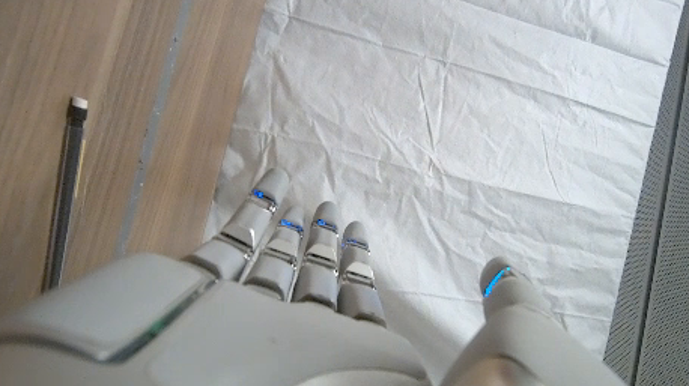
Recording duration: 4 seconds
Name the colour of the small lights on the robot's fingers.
The lights on the fingers are blue.
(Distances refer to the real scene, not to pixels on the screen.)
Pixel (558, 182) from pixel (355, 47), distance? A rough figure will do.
18 in
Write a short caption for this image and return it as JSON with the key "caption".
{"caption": "A robotic hand hovering over a wrinkled sheet"}
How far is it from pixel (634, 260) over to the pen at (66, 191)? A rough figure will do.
71 in
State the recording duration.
4 seconds
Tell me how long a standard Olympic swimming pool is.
A standard Olympic swimming pool is 50 metres long.
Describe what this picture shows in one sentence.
A pale robotic hand with small blue lights on its fingers reaches over a creased white sheet on a wood-grain surface, with a dark pen-like object lying to the left.
